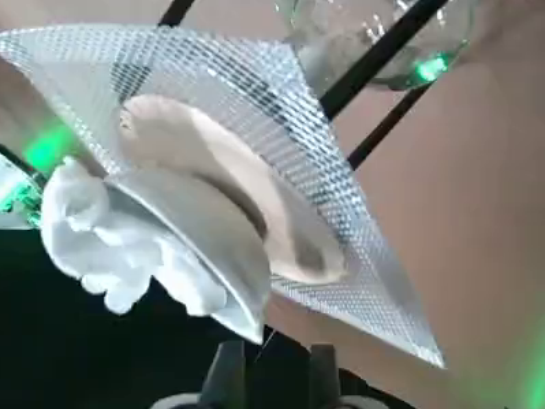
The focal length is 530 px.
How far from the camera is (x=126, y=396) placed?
85.1 centimetres

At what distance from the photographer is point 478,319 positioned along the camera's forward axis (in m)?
0.42

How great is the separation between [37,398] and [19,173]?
369 millimetres

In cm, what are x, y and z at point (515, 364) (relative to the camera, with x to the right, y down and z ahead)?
(21.2, 14.0, 45.1)

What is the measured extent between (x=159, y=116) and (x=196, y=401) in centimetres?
7.5

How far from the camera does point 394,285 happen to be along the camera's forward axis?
0.460ft

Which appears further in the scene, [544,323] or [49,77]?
[544,323]

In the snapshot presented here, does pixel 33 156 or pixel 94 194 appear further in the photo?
pixel 33 156

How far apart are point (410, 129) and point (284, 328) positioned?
595 mm

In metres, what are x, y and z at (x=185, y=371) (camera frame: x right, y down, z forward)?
(-0.137, 0.263, 0.857)

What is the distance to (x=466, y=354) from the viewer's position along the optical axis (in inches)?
19.66

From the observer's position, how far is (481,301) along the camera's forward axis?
398 mm

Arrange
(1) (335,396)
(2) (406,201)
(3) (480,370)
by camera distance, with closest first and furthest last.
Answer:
(1) (335,396)
(2) (406,201)
(3) (480,370)

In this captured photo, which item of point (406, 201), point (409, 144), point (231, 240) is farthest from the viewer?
point (406, 201)

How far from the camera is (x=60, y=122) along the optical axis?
0.65 m

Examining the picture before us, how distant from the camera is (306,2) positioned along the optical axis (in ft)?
0.58

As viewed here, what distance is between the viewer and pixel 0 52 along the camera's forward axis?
0.549ft

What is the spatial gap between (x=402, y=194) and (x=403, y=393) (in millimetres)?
489

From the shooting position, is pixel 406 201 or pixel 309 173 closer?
pixel 309 173

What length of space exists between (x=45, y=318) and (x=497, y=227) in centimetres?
81.6

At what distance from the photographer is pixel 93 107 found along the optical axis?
0.17m

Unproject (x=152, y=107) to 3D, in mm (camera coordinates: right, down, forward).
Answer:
(-33, -27, 146)

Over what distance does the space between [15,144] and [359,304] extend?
0.85 metres
